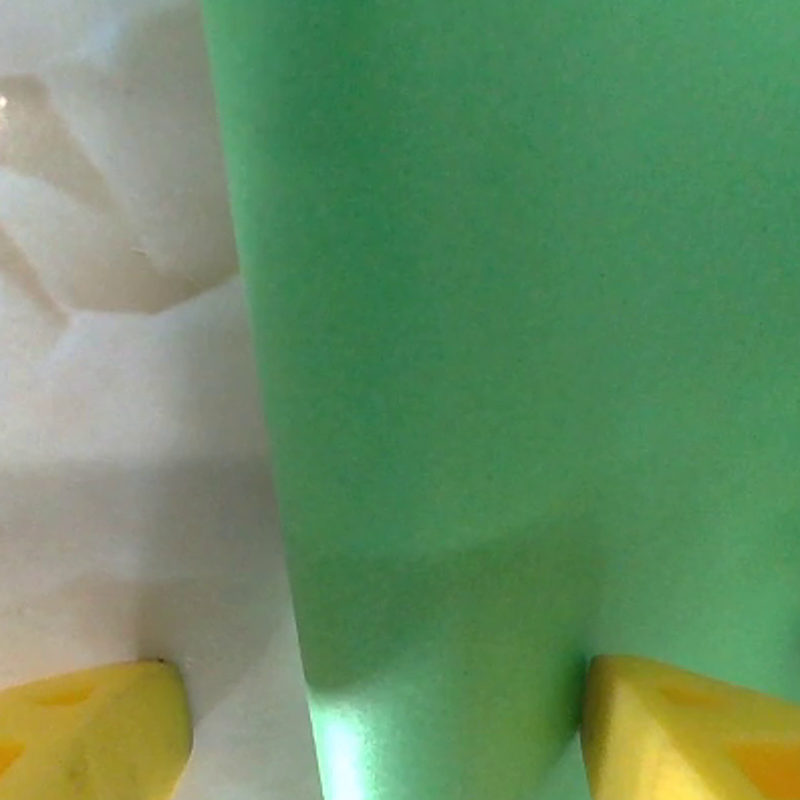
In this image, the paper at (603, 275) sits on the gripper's right.
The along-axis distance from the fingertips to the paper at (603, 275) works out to 9 mm.
